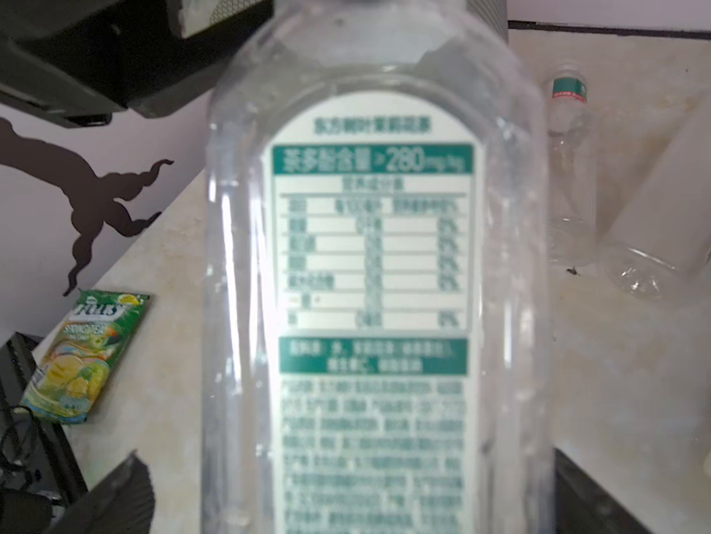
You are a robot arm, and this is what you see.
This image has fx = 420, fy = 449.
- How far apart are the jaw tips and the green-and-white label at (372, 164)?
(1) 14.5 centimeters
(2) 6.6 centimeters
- 2
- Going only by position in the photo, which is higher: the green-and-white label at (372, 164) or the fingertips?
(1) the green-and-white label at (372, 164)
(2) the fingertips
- 1
